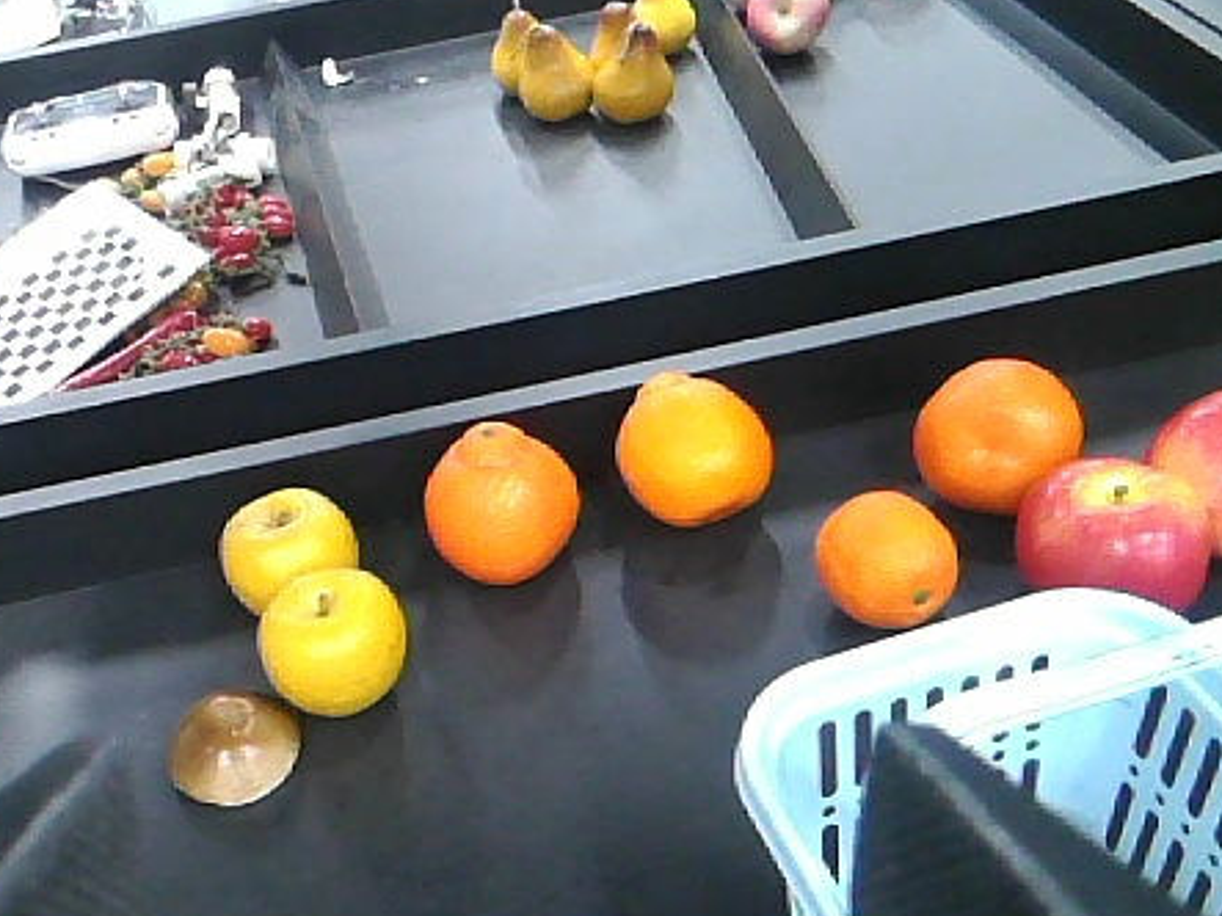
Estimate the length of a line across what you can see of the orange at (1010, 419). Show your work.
Actual size ≈ 9.1 cm
Opposite edges: (933, 490), (1055, 378)
Size in the image = √((1055 − 933)² + (490 − 378)²) = 166 px
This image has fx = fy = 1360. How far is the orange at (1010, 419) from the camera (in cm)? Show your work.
Depth = focal length × actual size / size in the image = 1360 × 9.1 / 166 = 74.6 cm
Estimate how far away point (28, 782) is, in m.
0.102
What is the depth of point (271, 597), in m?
0.783
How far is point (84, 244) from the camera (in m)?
1.141
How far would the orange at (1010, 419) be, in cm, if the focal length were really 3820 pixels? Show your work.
Depth = focal length × actual size / size in the image = 3820 × 9.1 / 166 = 209.4 cm
